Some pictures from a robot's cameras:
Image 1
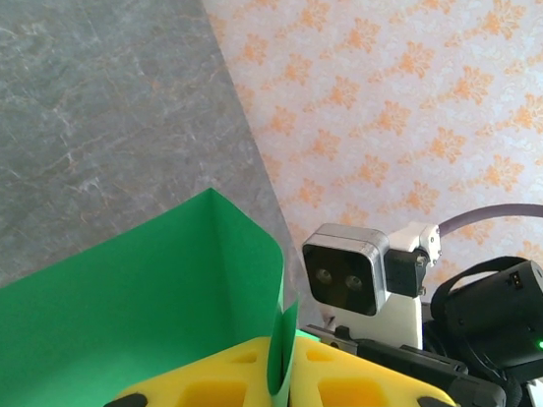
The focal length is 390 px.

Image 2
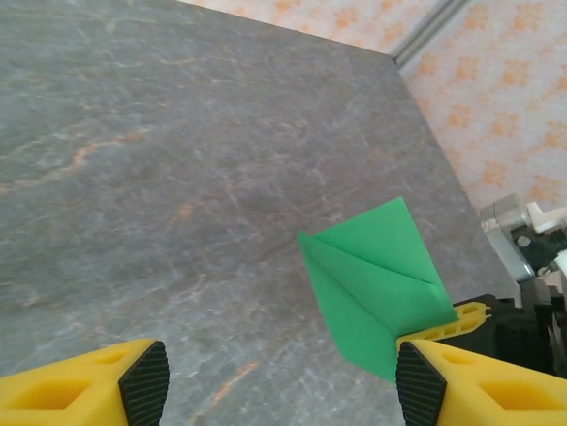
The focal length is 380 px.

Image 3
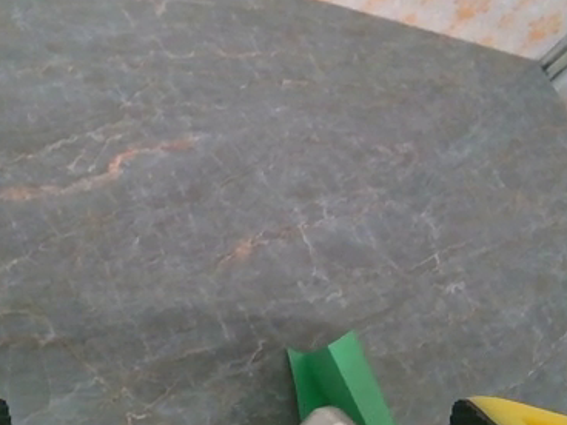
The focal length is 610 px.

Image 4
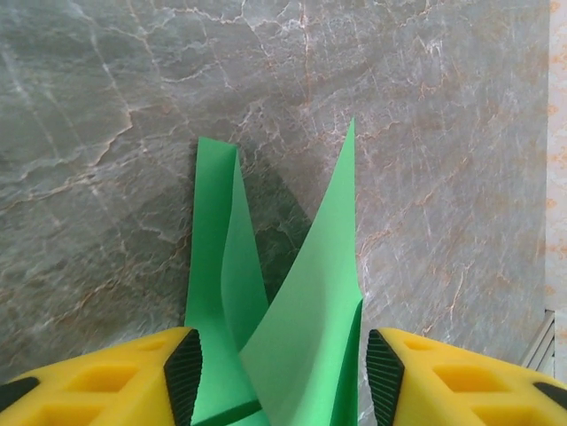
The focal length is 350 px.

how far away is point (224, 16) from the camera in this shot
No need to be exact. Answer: 12 cm, roughly.
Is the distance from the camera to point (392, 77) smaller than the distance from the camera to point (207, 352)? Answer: no
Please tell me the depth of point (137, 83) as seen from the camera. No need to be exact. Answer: Close to 10 cm.
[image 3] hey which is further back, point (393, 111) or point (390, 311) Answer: I'd go with point (393, 111).
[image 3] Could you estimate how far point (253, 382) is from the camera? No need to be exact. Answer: Estimated at 40 cm.
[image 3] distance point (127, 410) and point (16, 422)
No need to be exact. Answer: I get 6 cm.
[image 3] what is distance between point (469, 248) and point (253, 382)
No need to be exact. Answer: Straight line: 28 cm.
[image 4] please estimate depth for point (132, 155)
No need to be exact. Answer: Close to 10 cm.
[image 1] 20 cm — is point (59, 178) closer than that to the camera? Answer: no
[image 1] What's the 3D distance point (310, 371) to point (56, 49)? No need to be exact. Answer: Approximately 42 cm.
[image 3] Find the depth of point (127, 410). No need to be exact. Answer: 35 cm or so.
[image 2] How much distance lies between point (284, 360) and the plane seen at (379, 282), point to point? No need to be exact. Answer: About 16 cm apart.
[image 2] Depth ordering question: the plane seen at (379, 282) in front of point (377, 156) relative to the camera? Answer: yes
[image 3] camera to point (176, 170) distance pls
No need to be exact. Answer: It's 46 cm away.
